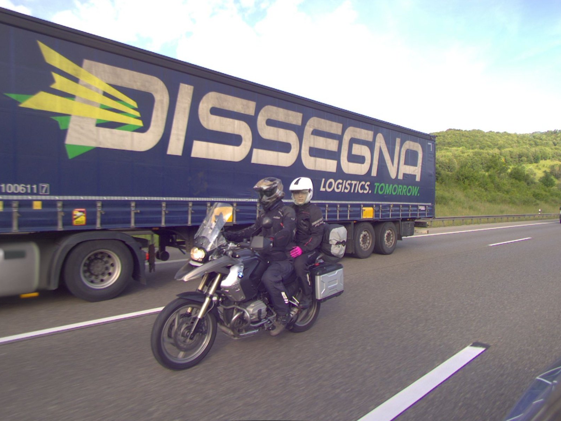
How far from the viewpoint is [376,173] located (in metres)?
10.3

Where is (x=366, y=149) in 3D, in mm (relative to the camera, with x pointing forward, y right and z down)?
(10060, 2474, -1686)

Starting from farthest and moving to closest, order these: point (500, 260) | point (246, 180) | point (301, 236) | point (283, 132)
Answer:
1. point (500, 260)
2. point (283, 132)
3. point (246, 180)
4. point (301, 236)

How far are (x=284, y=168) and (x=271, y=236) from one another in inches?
160

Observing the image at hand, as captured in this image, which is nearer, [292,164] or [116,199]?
[116,199]

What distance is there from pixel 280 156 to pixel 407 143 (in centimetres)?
564

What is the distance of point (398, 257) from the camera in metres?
10.3

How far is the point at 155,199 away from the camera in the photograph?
583cm

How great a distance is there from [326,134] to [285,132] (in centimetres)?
139

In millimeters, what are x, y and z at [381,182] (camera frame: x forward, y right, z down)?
(10566, 3033, -816)

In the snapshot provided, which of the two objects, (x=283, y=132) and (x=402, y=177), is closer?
(x=283, y=132)

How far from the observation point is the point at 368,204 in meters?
10.1

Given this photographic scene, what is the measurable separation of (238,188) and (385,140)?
18.6ft

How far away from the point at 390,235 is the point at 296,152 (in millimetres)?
4642

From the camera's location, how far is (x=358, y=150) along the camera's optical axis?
976 cm

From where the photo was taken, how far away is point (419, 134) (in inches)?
476

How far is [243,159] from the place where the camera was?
7.12 m

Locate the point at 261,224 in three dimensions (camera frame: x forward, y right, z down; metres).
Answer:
(3.77, -0.21, 0.14)

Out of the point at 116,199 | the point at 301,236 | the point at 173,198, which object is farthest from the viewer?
the point at 173,198

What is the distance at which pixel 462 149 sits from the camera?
14.6 metres

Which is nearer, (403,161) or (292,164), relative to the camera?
(292,164)

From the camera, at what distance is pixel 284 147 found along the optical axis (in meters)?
7.91

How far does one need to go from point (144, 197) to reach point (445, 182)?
57.5 m
